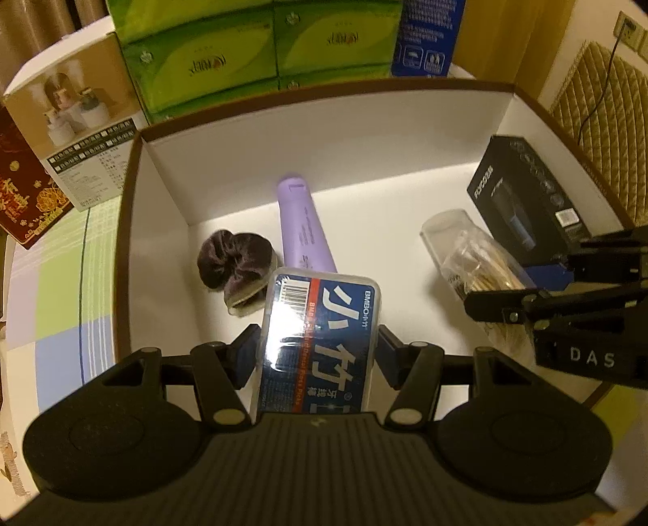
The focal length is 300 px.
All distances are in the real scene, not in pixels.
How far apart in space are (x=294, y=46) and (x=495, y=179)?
223 mm

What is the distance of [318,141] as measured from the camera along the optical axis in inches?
8.90

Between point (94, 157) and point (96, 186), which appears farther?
point (96, 186)

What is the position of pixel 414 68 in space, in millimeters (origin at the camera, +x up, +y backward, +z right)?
(229, -302, 116)

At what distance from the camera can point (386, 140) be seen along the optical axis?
9.59 inches

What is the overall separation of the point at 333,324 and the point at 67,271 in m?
0.293

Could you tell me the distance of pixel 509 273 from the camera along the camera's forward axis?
150 mm

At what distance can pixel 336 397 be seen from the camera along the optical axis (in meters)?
0.123

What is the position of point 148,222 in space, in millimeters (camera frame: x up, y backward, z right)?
(22, -165, -105)

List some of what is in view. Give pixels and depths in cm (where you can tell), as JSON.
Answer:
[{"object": "open white box", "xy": [324, 117], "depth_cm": 20.7}, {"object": "dark brown scrunchie", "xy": [233, 266], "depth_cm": 20.9}, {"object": "lilac tube", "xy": [304, 223], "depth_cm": 23.8}, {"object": "white product box", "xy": [68, 134]}, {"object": "clear floss-pick case", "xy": [319, 336]}, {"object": "checked bench", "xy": [60, 291], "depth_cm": 22.7}]

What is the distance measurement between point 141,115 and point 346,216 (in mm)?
219

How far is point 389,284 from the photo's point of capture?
238 millimetres

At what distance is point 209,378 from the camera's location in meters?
0.076

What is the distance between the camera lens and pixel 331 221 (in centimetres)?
26.7

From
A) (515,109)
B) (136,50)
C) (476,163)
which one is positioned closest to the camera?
(136,50)

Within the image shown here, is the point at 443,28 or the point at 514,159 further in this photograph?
the point at 443,28

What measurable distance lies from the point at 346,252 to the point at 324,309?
121 millimetres

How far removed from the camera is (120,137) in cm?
23.0
